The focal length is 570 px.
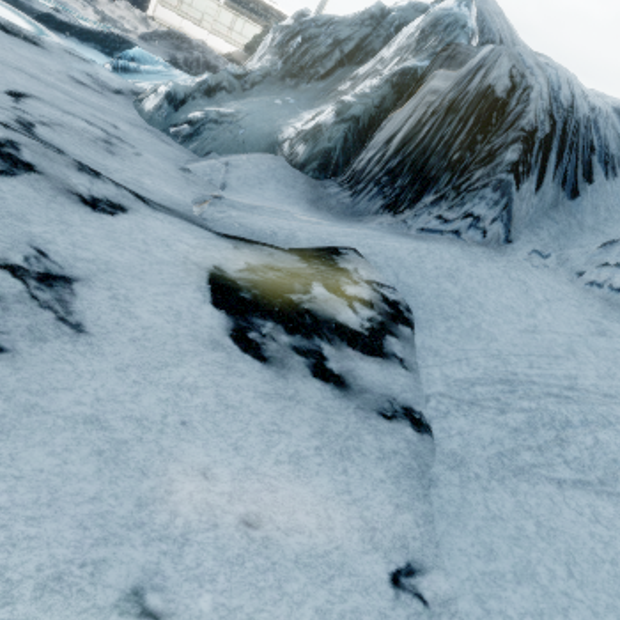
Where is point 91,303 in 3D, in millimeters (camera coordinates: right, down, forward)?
(-1204, -22, 3069)

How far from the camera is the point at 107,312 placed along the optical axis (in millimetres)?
3093

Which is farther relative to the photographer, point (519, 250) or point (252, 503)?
point (519, 250)

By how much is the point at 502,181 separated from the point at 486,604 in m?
5.54

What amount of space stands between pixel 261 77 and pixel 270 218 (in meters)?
5.88

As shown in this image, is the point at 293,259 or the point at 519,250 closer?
the point at 293,259

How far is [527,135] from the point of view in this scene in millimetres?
7199

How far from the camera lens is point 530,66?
772 centimetres

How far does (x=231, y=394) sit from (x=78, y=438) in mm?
946

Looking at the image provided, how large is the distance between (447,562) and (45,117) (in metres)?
6.34

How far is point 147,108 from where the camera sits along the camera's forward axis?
1108cm

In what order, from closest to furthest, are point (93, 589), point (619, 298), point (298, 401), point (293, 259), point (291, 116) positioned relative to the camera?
point (93, 589), point (298, 401), point (293, 259), point (619, 298), point (291, 116)

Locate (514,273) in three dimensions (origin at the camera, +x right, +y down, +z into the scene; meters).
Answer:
(2.13, -0.34, 6.15)

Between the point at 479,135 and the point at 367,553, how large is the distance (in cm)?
621

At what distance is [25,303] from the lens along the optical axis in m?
2.75

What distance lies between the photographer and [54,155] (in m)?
4.43

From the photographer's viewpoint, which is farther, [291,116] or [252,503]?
[291,116]

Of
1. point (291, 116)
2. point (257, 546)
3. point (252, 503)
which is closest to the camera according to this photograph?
point (257, 546)

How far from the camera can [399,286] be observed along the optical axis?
541 centimetres

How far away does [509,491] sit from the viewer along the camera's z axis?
10.4 feet

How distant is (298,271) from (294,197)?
3.95 meters

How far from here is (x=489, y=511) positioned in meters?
2.98

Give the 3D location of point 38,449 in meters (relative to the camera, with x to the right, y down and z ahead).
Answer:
(-1.05, 0.54, 2.08)
